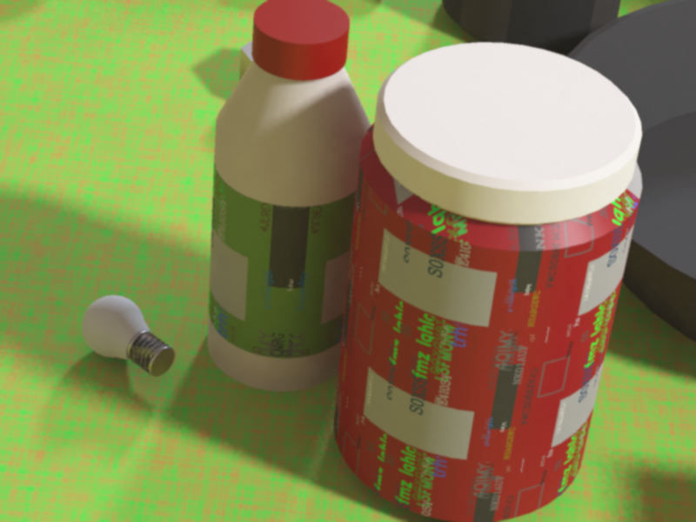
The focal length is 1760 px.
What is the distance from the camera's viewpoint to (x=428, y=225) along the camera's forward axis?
0.492 metres

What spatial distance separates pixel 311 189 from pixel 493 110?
0.074 m

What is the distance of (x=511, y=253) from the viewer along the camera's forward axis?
48.8cm

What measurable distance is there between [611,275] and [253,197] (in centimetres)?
11.8

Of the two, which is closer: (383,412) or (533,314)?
(533,314)

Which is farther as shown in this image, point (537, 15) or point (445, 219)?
point (537, 15)

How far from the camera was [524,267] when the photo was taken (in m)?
0.491

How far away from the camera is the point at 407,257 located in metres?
0.502

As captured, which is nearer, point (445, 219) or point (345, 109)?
point (445, 219)

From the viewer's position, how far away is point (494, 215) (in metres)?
0.485

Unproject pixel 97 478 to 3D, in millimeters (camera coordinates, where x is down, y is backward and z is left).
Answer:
(70, -564, 81)

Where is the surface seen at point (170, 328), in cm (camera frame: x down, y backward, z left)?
(2.4, -62.6, 6.3)

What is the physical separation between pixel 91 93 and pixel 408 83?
261mm

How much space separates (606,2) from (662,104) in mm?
64

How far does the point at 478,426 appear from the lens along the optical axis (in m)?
0.528

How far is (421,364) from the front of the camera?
0.520 m

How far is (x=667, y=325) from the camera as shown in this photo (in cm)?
64.9
